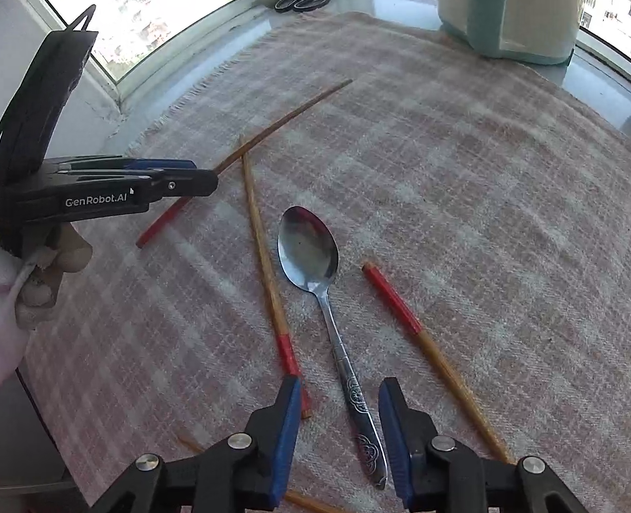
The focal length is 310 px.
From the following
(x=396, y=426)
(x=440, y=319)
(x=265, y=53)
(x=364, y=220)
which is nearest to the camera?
(x=396, y=426)

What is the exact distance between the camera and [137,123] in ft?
1.079

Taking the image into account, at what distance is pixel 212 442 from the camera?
0.508 ft

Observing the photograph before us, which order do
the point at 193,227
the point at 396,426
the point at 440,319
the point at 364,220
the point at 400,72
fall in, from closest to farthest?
the point at 396,426 < the point at 440,319 < the point at 364,220 < the point at 193,227 < the point at 400,72

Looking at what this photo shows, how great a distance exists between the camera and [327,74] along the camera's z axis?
10.27 inches

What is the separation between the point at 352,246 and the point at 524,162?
0.471 ft

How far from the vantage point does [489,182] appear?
0.179 metres

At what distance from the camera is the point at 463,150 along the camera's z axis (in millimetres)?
193

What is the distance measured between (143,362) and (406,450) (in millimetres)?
192

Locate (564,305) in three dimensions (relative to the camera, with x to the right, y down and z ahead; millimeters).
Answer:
(146, 23, 137)

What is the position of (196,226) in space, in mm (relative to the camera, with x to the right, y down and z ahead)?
(-89, -24, 220)

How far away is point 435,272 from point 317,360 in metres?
0.082

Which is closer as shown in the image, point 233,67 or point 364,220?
point 364,220

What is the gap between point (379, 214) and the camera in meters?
0.187

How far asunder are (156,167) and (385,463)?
23.9cm

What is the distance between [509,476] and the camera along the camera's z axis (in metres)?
0.054

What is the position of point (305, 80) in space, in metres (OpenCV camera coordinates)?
(-0.012, -0.170, 0.263)

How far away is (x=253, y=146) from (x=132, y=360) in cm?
18.9

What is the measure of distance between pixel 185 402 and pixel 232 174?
0.554 feet

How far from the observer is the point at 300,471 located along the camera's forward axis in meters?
0.138

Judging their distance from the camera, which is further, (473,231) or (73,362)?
(73,362)

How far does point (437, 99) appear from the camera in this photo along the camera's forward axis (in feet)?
0.715

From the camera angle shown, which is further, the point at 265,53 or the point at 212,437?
the point at 265,53
